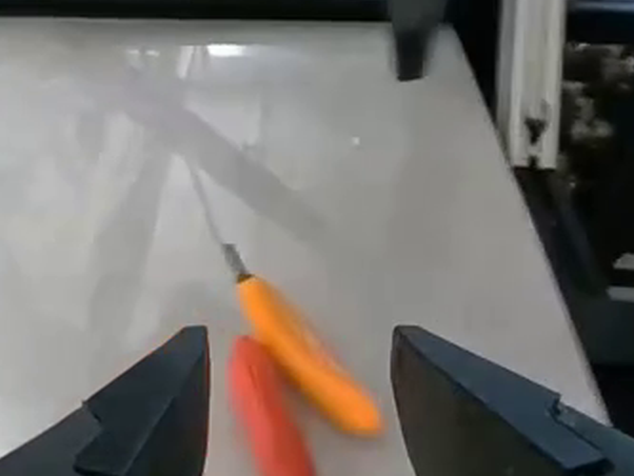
[request] Which has the larger depth value, the point at (353, 463) or the point at (349, 143)?
[reply] The point at (349, 143)
[request] Along the viewing direction, how far away is the point at (585, 96)?
[reply] 37.7 centimeters
[request] How far away from the viewer does the point at (444, 257) sit?
[reply] 21.7 centimeters
[request] At what distance from the camera does the point at (621, 113) appear?
[reply] 38.4 centimeters
